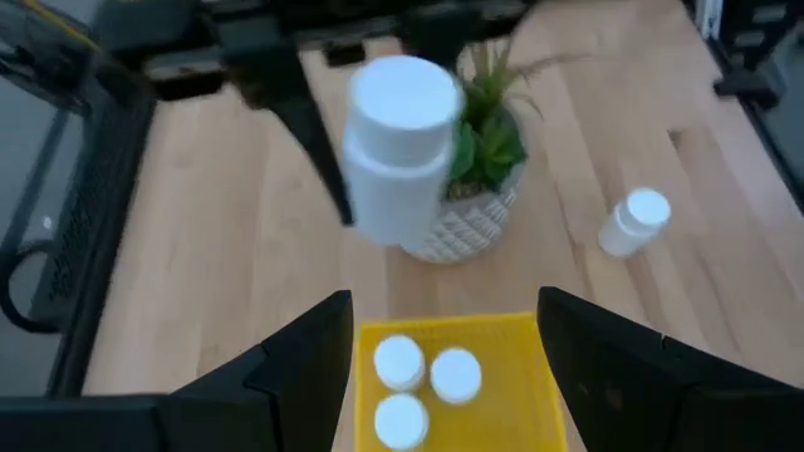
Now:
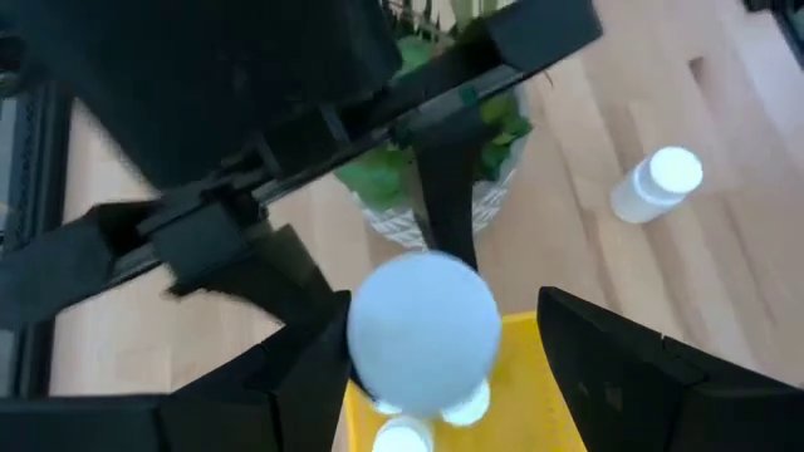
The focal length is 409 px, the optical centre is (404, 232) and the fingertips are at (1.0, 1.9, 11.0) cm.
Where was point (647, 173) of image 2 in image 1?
[626, 209]
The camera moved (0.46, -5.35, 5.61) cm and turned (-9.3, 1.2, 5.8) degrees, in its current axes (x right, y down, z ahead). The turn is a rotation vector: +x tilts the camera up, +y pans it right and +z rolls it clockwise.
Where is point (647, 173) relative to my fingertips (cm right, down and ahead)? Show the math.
Same point in image 1: (626, 209)
Lens distortion: small
With the camera's turn undone = (626, 209) rotated by (9.3, -1.2, -5.8) degrees = (614, 119)
Shift in y = 119 − 173 = -54 px
Pixels from centre = 119 − 232 = -113 px
Depth = (focal length × move down − pixels from centre × move ahead) / shift = (409 × (-5.35) − (-113) × 5.61) / (-54) = (-2188.15 − (-633.93)) / (-54) = -1554.22 / (-54) = 28.8 cm
Right of the camera ≈ 17.3 cm
Down from the camera ≈ -4.2 cm
Offset = (right, down, depth) − fingertips = (17.3, -4.2, 28.8) − (1.0, 1.9, 11.0) = (16.3, -6.1, 17.8) cm
If I closed now, would that point be between the fingertips? no
